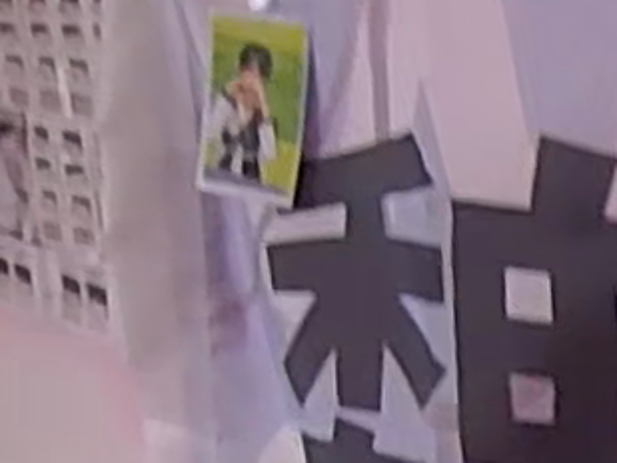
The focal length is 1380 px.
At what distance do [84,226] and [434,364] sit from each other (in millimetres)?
319

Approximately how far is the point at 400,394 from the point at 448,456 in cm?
3.6

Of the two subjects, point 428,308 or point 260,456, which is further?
point 260,456

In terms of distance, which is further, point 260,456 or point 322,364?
point 260,456

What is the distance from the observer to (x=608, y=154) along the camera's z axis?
0.510 m

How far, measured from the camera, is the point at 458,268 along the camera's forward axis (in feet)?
1.902

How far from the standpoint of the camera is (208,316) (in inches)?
29.89

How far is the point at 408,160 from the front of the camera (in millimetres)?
599

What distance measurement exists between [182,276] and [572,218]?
286 millimetres

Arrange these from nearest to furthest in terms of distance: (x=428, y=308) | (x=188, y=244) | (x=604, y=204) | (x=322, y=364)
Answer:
(x=604, y=204) < (x=428, y=308) < (x=322, y=364) < (x=188, y=244)

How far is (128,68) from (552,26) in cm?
27.8

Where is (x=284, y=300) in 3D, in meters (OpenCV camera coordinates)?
(-0.012, 0.034, 0.682)

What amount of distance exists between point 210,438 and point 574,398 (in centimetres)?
28.0

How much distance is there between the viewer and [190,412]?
2.566 feet

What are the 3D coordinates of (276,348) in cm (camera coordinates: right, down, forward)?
(-1.6, 5.9, 70.5)

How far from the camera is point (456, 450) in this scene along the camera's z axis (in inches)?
23.86

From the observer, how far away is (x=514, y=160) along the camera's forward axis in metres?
0.543

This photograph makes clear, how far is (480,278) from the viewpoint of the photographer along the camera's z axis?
1.877ft

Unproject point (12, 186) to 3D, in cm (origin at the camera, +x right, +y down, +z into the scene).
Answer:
(-19.1, -2.9, 91.4)

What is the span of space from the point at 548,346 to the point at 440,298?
0.056 m

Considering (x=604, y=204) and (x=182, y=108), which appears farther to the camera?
(x=182, y=108)

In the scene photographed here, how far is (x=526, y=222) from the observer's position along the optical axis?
0.551 m

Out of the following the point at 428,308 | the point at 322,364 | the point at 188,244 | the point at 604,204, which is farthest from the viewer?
the point at 188,244
